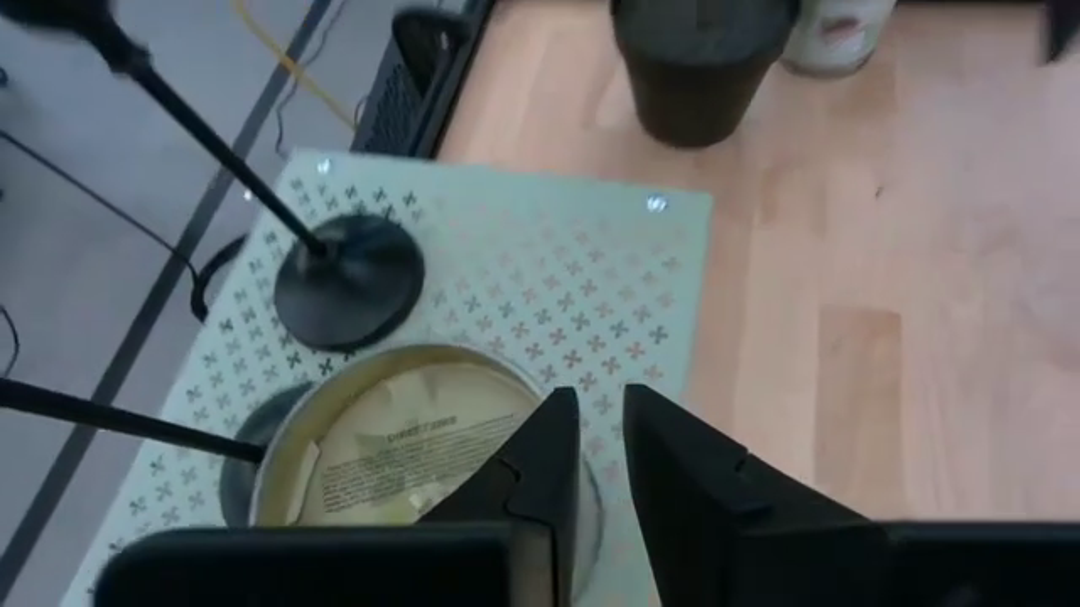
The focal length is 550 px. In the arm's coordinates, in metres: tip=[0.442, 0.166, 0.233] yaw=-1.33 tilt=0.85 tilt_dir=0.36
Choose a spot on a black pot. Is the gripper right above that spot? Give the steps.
Black pot: pixel (699, 44)
Going straight down, the gripper lands at: (612, 488)
Gap right in the image ≈ 0.070 m
Gap up in the image ≈ 0.267 m
Image right, in the arm's axes = (cos(yaw), sin(yaw)) = (cos(-1.33), sin(-1.33)) = (0.238, -0.971)
Image up, in the arm's axes = (-sin(yaw), cos(yaw)) = (0.971, 0.238)
Move = gap right × image right + gap up × image up = 0.070 × (0.238, -0.971) + 0.267 × (0.971, 0.238) = (0.276, -0.004) m
Goal = tip + move = (0.442, 0.166) + (0.276, -0.004) = (0.718, 0.162) m
Length of the move = √(0.276² + (-0.004)²) = 0.276 m
Lined up (within 0.02 m)? 0.276 ≥ 0.02, so no
